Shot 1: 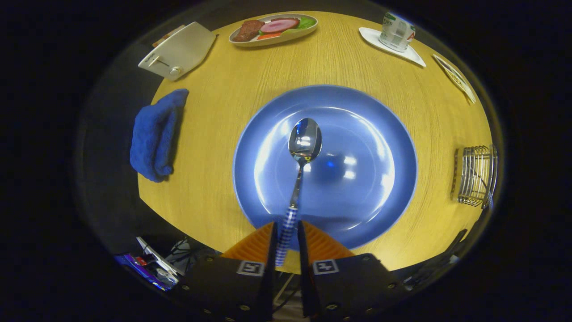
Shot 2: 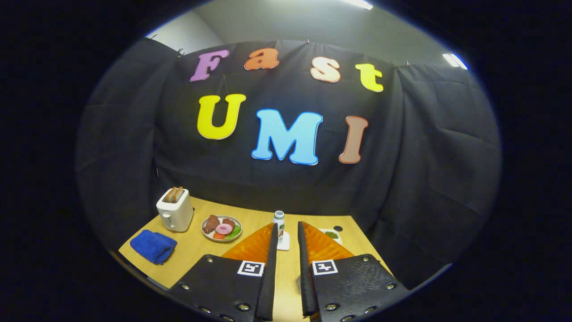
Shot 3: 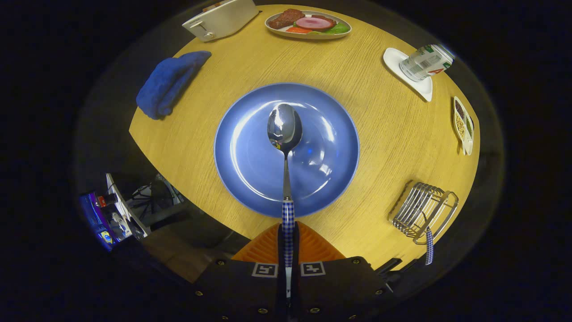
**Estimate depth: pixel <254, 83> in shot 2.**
approx. 633 millimetres

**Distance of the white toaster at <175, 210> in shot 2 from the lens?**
approx. 459 millimetres

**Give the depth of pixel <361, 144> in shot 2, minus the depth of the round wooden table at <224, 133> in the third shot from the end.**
520 millimetres

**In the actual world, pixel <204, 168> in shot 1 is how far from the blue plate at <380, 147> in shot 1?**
approx. 247 millimetres

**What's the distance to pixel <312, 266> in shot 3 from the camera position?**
approx. 63 millimetres

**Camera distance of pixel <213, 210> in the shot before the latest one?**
approx. 751 millimetres

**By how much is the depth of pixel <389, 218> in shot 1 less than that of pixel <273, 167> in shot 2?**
614 millimetres

